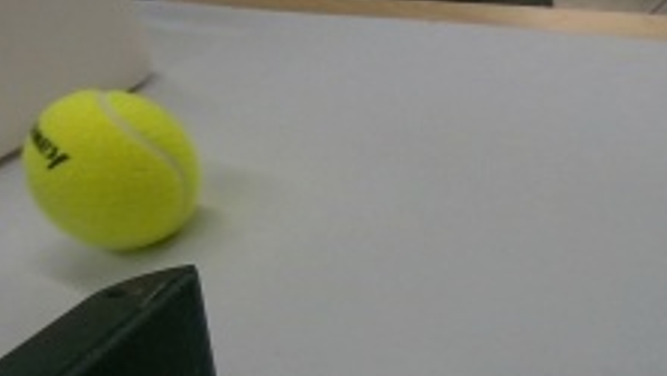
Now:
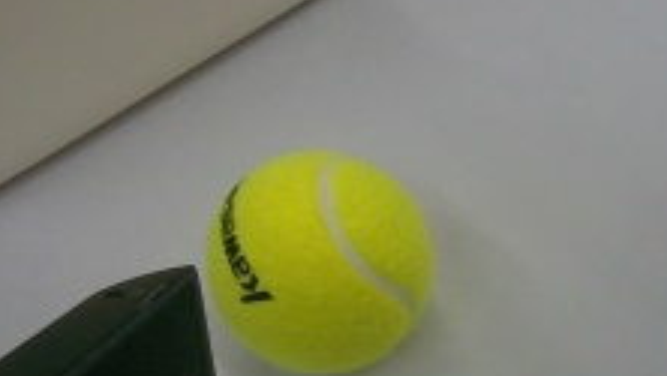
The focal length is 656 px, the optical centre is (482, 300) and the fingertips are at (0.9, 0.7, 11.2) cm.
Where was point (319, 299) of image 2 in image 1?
[104, 150]
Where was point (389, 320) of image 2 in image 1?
[160, 175]
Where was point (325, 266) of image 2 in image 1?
[105, 129]
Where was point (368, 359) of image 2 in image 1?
[158, 226]
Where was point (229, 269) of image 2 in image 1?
[38, 150]
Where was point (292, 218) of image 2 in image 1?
[81, 108]
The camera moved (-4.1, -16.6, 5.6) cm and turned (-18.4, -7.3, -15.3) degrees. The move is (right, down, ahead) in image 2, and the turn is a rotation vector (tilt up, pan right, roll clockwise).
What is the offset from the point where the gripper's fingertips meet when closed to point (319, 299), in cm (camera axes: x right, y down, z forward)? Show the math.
In image 1: (104, 150)
Lens distortion: small
With the camera's turn undone = (104, 150) rotated by (18.4, 7.3, 15.3) degrees = (244, -177)
Parallax in y = -177 - 299 = -476 px
Pixels from centre = -177 - 300 = -477 px
Depth = (focal length × move down - pixels from centre × move ahead) / parallax = (656 × (-16.6) - (-477) × 5.6) / (-476) = (-10889.6 - (-2671.2)) / (-476) = -8218.4 / (-476) = 17.3 cm
Right of the camera = (x - centre x) × depth / focal length = (319 - 482) × 17.3 / 656 = -4.3 cm
Down from the camera = (y - centre y) × depth / focal length = (299 - 300) × 17.3 / 656 = 0.0 cm
From the fingertips = (right, down, depth) - fingertips = (-4.3, 0.0, 17.3) - (0.9, 0.7, 11.2) = (-5.2, -0.7, 6.1) cm
Would the fingertips close on that exact spot? no
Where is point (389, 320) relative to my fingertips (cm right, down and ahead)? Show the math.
In image 1: (160, 175)
Lens distortion: small
With the camera's turn undone = (160, 175) rotated by (18.4, 7.3, 15.3) degrees = (297, -132)
Parallax in y = -132 - 320 = -452 px
Pixels from centre = -132 - 300 = -432 px
Depth = (focal length × move down - pixels from centre × move ahead) / parallax = (656 × (-16.6) - (-432) × 5.6) / (-452) = (-10889.6 - (-2419.2)) / (-452) = -8470.4 / (-452) = 18.7 cm
Right of the camera = (x - centre x) × depth / focal length = (389 - 482) × 18.7 / 656 = -2.7 cm
Down from the camera = (y - centre y) × depth / focal length = (320 - 300) × 18.7 / 656 = 0.6 cm
From the fingertips = (right, down, depth) - fingertips = (-2.7, 0.6, 18.7) - (0.9, 0.7, 11.2) = (-3.6, -0.1, 7.5) cm
Would the fingertips close on that exact spot? no
